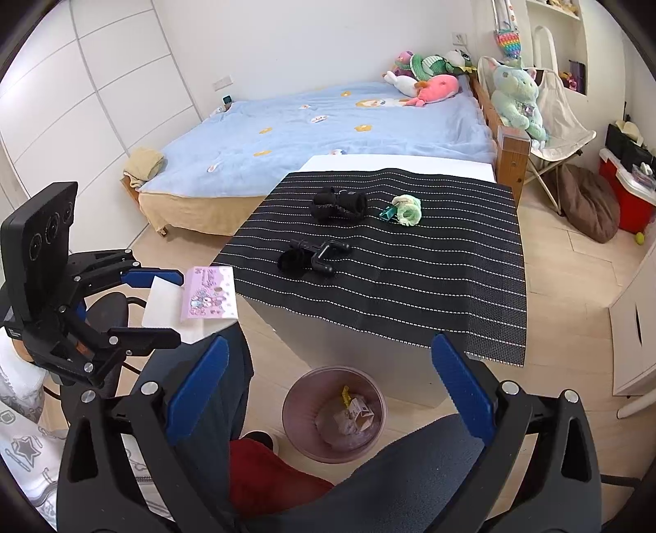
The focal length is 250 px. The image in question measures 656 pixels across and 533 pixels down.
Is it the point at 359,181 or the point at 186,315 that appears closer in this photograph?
the point at 186,315

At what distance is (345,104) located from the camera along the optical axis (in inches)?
43.19

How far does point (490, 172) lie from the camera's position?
1.187 ft

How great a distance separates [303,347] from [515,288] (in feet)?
1.450

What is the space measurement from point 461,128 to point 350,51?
110.9 cm

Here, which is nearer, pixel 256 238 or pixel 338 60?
pixel 256 238

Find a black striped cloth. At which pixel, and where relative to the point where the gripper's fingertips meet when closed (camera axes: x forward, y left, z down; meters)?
(431, 279), offset (0.128, -0.110, -0.022)

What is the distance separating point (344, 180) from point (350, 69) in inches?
54.49

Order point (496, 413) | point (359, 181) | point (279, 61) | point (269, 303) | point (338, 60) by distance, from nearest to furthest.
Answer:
point (496, 413)
point (269, 303)
point (359, 181)
point (338, 60)
point (279, 61)

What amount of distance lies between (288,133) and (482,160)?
0.800 metres

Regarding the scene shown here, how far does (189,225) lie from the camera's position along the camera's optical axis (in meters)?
1.143

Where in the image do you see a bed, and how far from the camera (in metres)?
(328, 127), 0.884 metres

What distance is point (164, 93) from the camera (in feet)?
5.022

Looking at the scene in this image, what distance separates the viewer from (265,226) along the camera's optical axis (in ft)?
1.317

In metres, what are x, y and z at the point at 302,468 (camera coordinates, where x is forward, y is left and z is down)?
(0.521, 0.068, 0.550)

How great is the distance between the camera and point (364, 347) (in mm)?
378

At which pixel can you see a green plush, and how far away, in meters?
(408, 209), 0.304 meters

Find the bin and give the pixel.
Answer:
[295,394]

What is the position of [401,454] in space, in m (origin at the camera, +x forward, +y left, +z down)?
(0.184, -0.070, 0.180)

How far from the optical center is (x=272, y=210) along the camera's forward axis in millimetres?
430

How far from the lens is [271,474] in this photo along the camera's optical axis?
0.283 m
